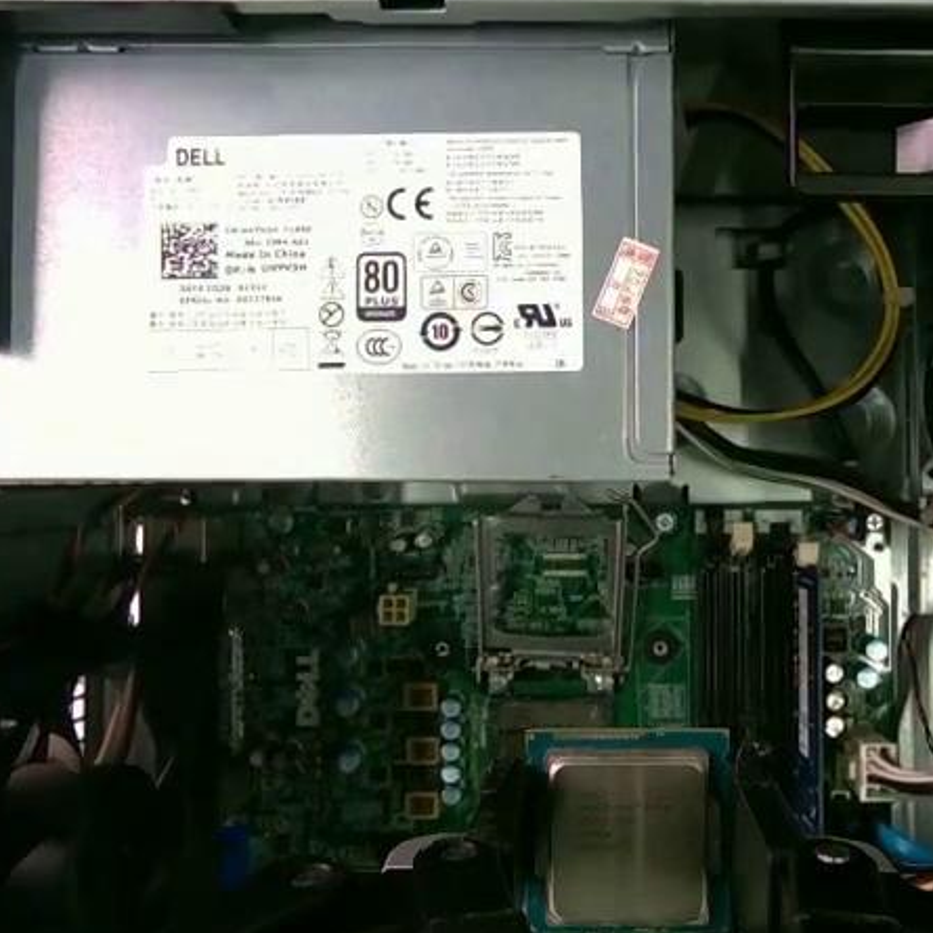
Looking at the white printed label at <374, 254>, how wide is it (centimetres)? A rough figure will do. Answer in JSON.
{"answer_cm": 4}
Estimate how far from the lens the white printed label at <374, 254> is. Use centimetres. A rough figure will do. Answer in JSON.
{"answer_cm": 15}
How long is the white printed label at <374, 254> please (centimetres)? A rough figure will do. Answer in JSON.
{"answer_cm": 8}
